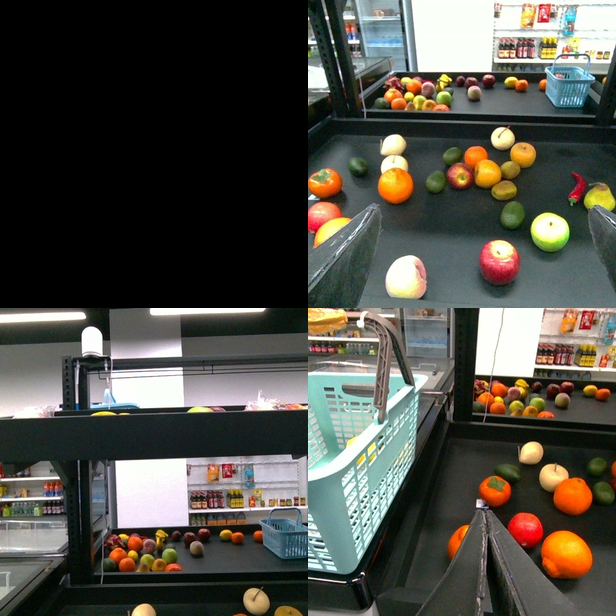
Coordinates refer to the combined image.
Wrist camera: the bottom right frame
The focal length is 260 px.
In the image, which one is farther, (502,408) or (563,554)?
(502,408)

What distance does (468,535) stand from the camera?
8.2 cm

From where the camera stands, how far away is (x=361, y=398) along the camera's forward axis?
55.5 cm

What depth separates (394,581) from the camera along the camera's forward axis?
43.3 cm

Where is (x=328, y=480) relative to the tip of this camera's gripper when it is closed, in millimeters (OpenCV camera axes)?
(-124, -7, 119)

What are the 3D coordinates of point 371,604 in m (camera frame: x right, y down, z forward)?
(-0.137, 0.218, 0.383)

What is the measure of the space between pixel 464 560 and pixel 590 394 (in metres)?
1.831

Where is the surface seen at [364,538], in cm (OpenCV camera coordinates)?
(-13.4, 10.5, 34.8)

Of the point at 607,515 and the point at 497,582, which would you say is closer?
the point at 497,582

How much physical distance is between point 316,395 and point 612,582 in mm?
737

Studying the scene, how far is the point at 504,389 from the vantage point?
59.30 inches

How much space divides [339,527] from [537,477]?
677mm

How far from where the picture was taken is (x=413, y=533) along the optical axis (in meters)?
0.551

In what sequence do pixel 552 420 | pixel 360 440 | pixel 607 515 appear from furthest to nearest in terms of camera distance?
pixel 552 420
pixel 607 515
pixel 360 440

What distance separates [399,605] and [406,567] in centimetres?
9.6

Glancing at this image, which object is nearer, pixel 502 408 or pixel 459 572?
pixel 459 572

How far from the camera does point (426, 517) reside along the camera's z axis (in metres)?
0.658

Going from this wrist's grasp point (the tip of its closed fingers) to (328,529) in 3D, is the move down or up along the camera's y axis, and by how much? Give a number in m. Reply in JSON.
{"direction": "down", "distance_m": 0.049}

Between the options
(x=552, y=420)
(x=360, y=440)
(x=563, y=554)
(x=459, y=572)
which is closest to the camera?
(x=459, y=572)

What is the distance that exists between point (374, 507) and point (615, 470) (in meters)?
0.783

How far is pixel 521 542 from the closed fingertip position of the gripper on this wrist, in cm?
50.0

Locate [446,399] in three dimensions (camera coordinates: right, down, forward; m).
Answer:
(-0.061, -0.252, 1.035)

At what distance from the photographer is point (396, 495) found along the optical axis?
0.498 m

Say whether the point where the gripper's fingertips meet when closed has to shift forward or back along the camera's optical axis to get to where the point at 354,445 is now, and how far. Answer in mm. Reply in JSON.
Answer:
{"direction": "forward", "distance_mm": 157}

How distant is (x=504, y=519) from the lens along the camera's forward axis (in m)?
0.663

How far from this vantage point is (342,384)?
0.542m

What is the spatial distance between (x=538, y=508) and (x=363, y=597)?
0.495 m
